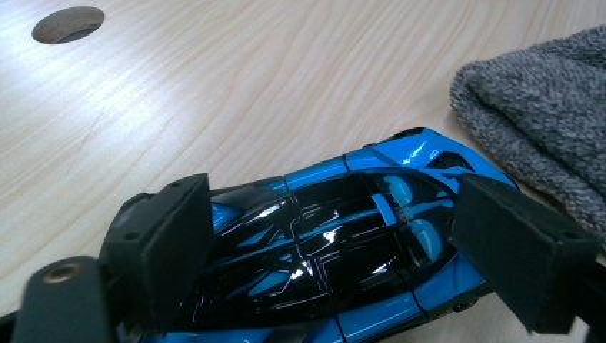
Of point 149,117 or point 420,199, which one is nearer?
point 420,199

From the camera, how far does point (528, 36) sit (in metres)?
0.20

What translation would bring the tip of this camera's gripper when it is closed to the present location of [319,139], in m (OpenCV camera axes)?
(-0.001, -0.024, 0.046)

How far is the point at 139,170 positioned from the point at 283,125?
76 mm

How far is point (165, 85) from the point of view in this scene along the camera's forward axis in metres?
0.19

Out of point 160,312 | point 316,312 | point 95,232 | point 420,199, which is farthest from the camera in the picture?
point 95,232

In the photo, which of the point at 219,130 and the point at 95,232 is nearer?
the point at 95,232

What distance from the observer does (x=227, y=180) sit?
147 mm

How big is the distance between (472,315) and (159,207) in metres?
0.11

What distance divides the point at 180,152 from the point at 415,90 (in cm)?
13.3

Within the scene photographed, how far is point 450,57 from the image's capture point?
193 millimetres

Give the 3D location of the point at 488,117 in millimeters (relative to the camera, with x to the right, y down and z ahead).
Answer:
(90, -26, 151)

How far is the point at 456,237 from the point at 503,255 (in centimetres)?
2.7

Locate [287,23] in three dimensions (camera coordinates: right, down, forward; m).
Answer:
(-0.011, -0.105, 0.219)

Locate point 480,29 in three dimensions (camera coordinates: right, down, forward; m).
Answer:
(0.121, -0.097, 0.209)

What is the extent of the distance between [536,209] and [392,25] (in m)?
0.18

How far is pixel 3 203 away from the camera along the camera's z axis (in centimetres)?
14.4

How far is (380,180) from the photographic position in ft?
0.38

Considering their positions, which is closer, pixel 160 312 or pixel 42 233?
pixel 160 312

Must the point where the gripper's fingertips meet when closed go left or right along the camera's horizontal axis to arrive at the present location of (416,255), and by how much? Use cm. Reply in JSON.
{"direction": "right", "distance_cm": 2.5}

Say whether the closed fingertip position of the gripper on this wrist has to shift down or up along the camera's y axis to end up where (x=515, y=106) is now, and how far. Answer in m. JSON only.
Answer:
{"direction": "up", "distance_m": 0.037}

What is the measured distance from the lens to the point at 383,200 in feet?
0.32

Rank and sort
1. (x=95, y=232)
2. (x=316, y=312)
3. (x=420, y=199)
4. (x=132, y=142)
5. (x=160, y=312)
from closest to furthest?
(x=160, y=312), (x=316, y=312), (x=420, y=199), (x=95, y=232), (x=132, y=142)

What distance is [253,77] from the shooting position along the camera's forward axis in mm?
187

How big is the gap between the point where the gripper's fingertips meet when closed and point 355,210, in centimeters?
1.8

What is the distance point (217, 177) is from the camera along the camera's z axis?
14.8cm

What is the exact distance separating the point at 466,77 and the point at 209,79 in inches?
5.62
